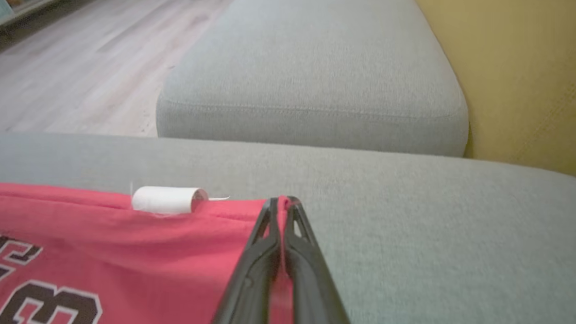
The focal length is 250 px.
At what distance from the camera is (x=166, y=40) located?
1.491m

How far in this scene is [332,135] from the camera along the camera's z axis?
0.411 m

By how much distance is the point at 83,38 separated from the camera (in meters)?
1.589

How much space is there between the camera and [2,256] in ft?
0.598

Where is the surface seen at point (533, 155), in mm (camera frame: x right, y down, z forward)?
(338, -9, 350)

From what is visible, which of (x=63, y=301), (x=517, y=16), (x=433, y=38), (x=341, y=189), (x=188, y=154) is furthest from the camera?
(x=433, y=38)

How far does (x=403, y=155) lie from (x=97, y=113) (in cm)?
116.6

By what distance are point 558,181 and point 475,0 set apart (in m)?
0.381

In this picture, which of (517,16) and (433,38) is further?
(433,38)

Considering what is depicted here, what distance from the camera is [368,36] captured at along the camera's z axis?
52.0cm

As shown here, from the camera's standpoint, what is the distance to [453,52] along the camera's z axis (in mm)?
537

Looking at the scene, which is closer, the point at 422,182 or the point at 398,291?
the point at 398,291

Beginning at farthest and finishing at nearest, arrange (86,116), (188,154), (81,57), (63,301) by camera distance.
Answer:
(81,57)
(86,116)
(188,154)
(63,301)

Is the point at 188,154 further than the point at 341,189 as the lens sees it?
Yes

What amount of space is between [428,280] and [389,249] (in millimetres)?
34

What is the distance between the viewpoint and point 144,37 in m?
1.537

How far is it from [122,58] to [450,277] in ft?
5.451

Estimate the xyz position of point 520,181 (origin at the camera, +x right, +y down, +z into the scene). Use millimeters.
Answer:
(248, 20, 269)

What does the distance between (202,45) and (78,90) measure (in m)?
1.002

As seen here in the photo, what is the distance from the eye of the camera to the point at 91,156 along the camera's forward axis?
29.4 cm

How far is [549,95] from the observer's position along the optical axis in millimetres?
315

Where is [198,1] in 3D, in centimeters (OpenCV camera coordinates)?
(-68.1, -121.0, 198.1)

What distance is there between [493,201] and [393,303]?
0.510 ft
